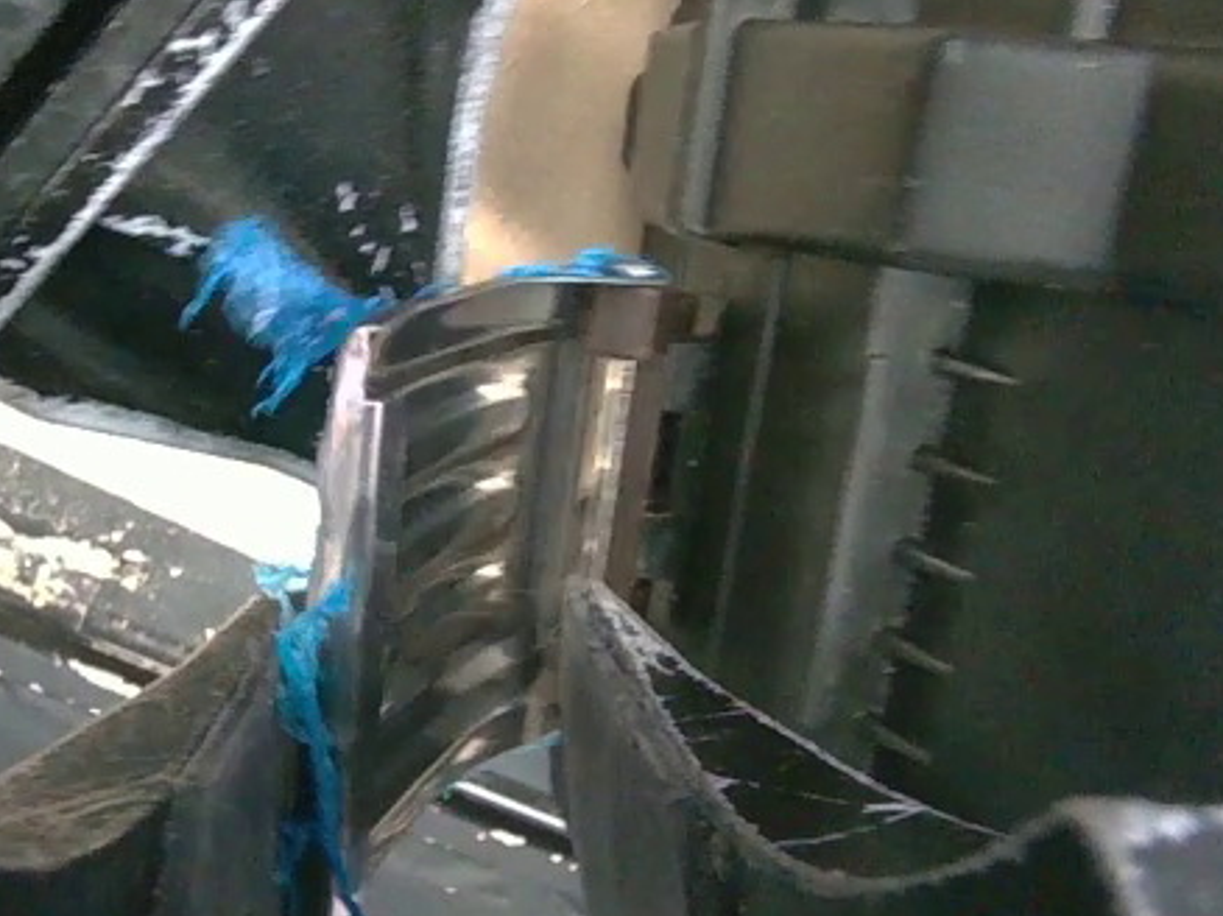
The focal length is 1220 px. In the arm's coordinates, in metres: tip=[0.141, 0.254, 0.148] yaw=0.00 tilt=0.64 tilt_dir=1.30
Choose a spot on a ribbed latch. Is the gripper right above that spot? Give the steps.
Ribbed latch: at (467, 487)
Going straight down, the gripper lands at: (442, 619)
Offset right in the image ≈ 0.003 m
Offset up in the image ≈ 0.017 m
Image right, in the arm's axes = (cos(yaw), sin(yaw)) = (cos(0.00), sin(0.00)) = (1.000, 0.000)
Image up, in the arm's axes = (-sin(yaw), cos(yaw)) = (0.000, 1.000)
Move = offset right × image right + offset up × image up = 0.003 × (1.000, 0.000) + 0.017 × (0.000, 1.000) = (0.003, 0.017) m
New position = tip + move = (0.141, 0.254) + (0.003, 0.017) = (0.144, 0.271) m
Distance to move = √(0.003² + 0.017²) = 0.017 m
Lined up (within 0.02 m)? 0.017 < 0.02, so yes
